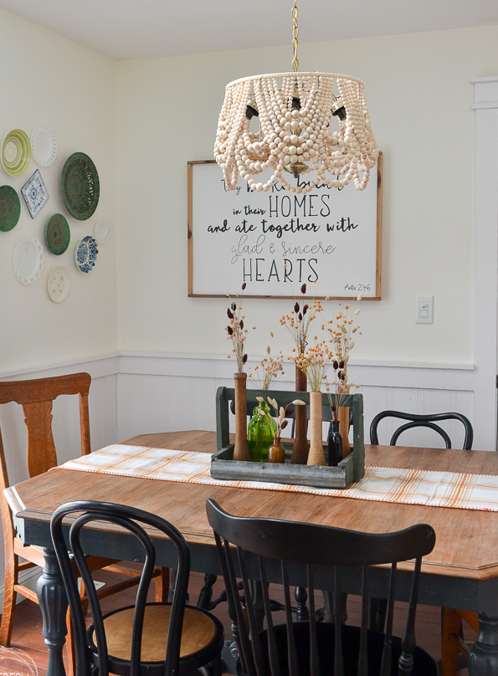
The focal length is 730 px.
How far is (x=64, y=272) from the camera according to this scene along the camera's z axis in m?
3.40

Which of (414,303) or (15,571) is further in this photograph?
(414,303)

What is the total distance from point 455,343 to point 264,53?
164 cm

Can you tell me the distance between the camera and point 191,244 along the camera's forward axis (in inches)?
145

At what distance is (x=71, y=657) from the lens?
2482 millimetres

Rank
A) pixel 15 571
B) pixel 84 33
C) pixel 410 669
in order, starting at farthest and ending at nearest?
pixel 84 33
pixel 15 571
pixel 410 669

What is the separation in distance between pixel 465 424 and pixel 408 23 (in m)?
1.72

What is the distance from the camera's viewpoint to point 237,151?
6.54 feet

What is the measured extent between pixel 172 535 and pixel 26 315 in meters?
1.81

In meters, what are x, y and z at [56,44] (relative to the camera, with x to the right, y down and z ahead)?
(-0.87, -1.32, 3.29)

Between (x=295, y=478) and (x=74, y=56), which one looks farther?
(x=74, y=56)

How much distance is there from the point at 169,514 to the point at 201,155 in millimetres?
2242

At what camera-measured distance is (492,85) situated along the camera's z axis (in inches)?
124

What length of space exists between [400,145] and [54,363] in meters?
1.85

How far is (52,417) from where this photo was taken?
9.94ft

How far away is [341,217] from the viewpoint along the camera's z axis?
11.2 ft

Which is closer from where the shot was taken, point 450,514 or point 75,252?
point 450,514

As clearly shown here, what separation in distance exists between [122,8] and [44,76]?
496 mm

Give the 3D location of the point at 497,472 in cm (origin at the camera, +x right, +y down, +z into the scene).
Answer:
(78, 42, 228)

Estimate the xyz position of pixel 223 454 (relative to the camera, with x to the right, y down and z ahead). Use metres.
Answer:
(-0.08, 0.36, 2.21)

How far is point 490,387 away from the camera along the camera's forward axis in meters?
3.21

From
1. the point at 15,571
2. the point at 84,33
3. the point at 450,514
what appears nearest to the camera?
the point at 450,514

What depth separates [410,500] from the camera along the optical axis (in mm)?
1944
